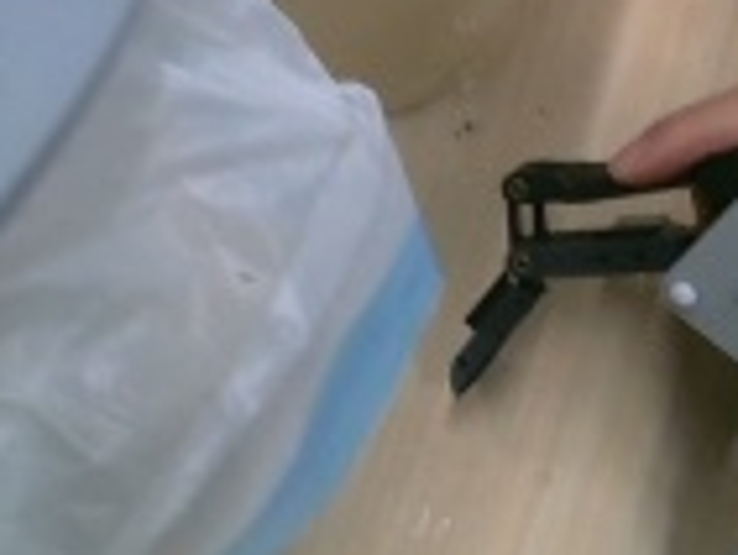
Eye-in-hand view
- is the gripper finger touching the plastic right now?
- No, there's a visible gap between the gripper finger and the plastic.
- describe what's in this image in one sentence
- A translucent whitish plastic sheet or bag with a blue strip along its edge lies at the left over a light wood-look surface, with a black jointed gripper finger and part of a person's finger at the right.
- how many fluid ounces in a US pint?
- A US pint is 16 US fluid ounces.
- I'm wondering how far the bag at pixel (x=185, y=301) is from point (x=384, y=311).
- Around 45 millimeters.
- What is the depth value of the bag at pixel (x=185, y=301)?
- I'd estimate 146 millimeters.
